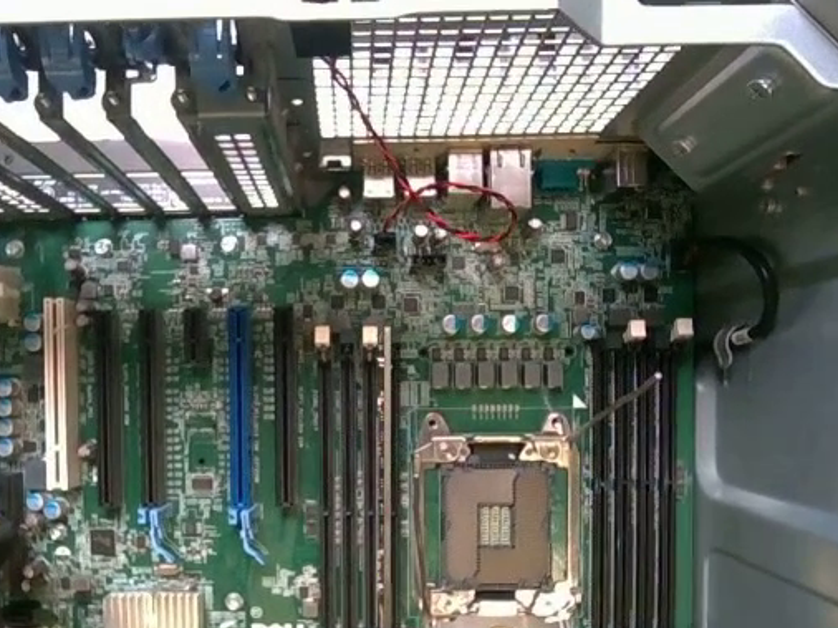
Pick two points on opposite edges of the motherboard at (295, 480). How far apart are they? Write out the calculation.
Physical span ≈ 30.4 cm
Edge pixels: (28, 496), (691, 458)
Span in pixels = √((691 - 28)² + (496 - 458)²) = 664 px
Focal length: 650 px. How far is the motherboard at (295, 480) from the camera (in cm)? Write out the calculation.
Distance from the camera = focal length × physical span / span in pixels = 650 × 30.4 / 664 = 29.8 cm
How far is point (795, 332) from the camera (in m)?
0.23
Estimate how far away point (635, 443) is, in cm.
29.6
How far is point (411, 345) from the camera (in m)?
0.30
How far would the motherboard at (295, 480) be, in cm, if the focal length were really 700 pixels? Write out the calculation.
Distance from the camera = focal length × physical span / span in pixels = 700 × 30.4 / 664 = 32.0 cm
